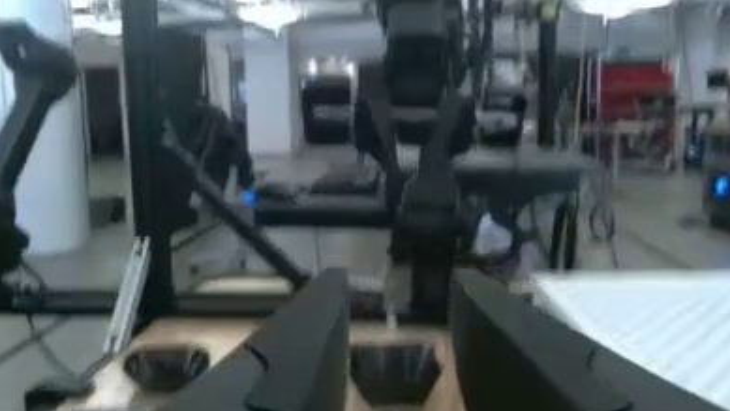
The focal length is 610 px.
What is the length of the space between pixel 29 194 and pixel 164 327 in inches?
154.41

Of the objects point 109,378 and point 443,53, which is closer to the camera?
point 443,53

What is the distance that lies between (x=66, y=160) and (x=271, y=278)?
3735 mm

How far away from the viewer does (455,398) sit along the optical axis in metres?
0.581

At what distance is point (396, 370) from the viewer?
0.558 meters

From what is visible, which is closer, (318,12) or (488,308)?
(488,308)

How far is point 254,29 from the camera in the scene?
457.5 cm

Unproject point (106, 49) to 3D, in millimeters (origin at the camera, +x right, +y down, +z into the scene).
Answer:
(-1903, -1143, 4345)

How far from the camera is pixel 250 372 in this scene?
67 millimetres

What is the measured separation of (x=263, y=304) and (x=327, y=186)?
0.673m

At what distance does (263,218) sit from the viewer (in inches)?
54.68

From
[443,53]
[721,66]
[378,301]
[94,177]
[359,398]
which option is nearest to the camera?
[443,53]

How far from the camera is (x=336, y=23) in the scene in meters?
4.633

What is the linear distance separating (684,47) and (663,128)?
2.116 ft

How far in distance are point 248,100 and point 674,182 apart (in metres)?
3.545

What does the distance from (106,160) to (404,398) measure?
4388mm

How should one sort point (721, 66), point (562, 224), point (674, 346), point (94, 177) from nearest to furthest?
point (674, 346)
point (562, 224)
point (94, 177)
point (721, 66)

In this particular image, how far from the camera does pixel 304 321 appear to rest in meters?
0.082

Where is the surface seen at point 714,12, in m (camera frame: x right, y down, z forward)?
(2.703, -1.503, 4.740)

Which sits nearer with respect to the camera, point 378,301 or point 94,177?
point 378,301

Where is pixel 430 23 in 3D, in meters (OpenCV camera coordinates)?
(0.054, -0.151, 0.502)

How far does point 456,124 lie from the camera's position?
512 millimetres

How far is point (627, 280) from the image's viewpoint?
48.4cm
